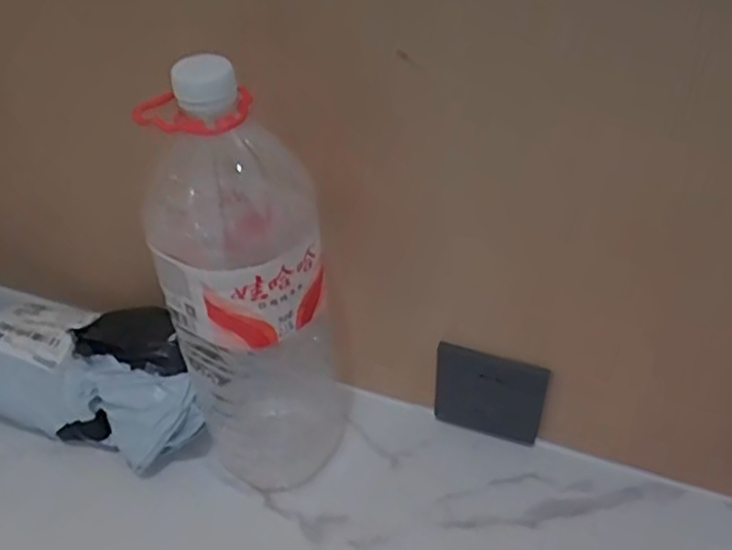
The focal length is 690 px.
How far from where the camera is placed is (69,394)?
539 mm

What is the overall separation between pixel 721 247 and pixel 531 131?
0.142m

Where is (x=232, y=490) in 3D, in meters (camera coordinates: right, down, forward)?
(-0.104, 0.167, 0.535)

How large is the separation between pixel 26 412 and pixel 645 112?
52.0 centimetres

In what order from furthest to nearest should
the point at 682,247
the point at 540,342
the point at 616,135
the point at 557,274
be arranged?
the point at 540,342
the point at 557,274
the point at 682,247
the point at 616,135

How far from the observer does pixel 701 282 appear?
443 mm

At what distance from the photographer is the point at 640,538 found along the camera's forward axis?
1.653 ft

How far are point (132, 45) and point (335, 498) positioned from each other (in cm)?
35.7

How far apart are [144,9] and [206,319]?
20.3cm

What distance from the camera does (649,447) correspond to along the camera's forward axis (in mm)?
578

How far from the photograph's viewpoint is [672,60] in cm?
26.0

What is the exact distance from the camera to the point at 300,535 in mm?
508

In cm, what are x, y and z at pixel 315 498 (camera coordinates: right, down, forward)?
(-3.9, 17.1, 52.9)

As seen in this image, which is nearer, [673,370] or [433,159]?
[433,159]

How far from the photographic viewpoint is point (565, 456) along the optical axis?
0.551 metres

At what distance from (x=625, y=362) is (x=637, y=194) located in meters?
0.191

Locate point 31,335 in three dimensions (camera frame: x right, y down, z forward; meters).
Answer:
(-0.282, 0.051, 0.584)

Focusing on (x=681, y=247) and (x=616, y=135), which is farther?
(x=681, y=247)

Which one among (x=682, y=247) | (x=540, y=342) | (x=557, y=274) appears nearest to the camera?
(x=682, y=247)

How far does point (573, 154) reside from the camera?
1.251ft

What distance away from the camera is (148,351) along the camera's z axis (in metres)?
0.542

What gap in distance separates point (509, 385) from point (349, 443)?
14.2cm

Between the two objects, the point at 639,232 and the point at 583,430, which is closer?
the point at 639,232
